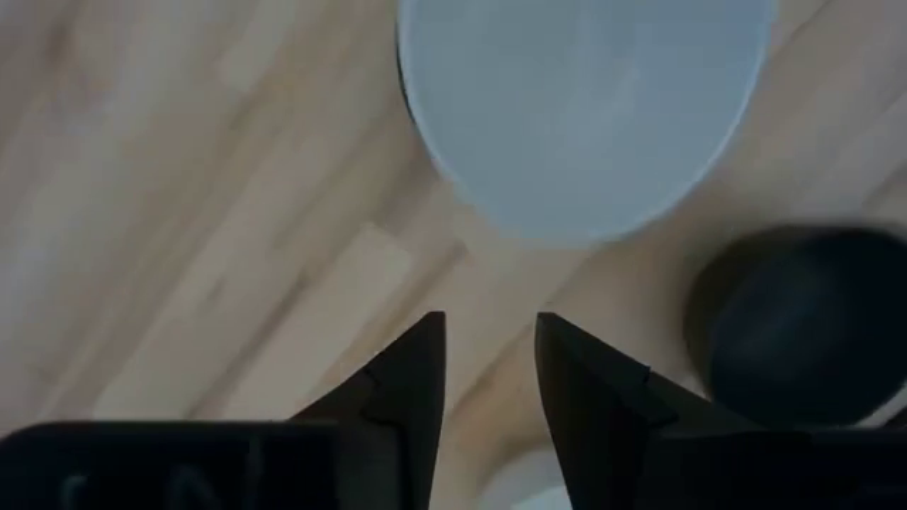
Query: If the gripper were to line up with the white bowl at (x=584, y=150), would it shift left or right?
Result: Right
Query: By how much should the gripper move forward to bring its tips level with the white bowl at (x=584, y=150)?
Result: 0.093 metres
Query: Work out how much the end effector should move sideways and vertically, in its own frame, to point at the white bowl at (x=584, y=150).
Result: 0.041 metres to the right, then 0.033 metres up
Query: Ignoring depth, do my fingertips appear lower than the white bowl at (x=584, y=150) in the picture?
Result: Yes
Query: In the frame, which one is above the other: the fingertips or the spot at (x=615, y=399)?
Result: The fingertips
